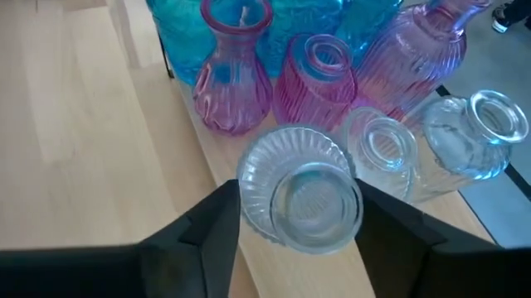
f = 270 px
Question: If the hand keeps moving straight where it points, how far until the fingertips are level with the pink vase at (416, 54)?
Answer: About 8.1 cm along the axis.

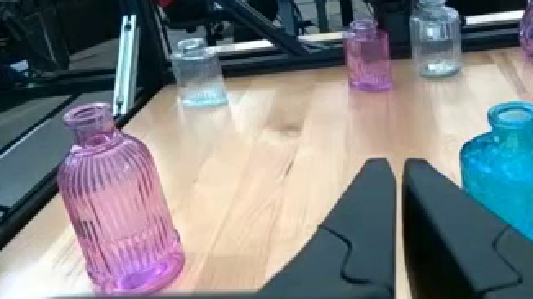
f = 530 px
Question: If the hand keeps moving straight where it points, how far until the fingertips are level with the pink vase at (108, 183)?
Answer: About 19.1 cm along the axis.

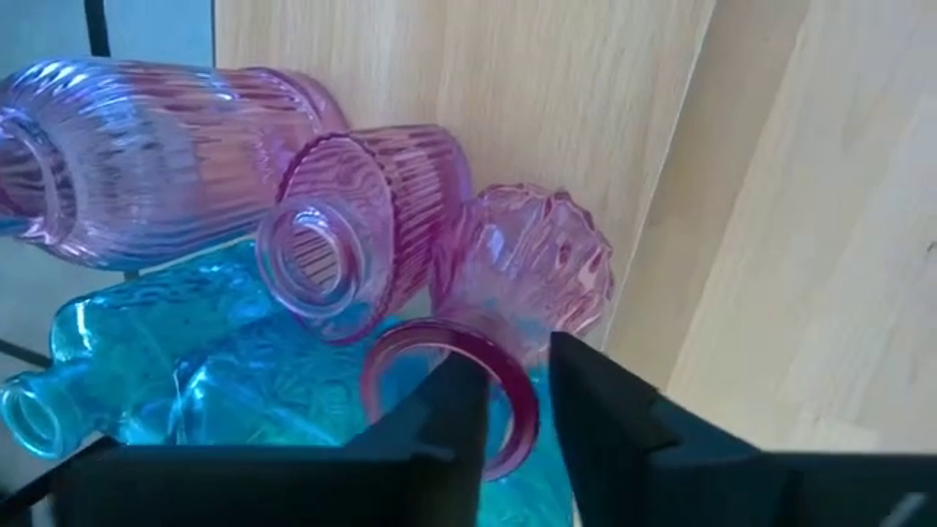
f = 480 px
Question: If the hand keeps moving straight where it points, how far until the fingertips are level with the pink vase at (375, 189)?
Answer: About 3.5 cm along the axis.

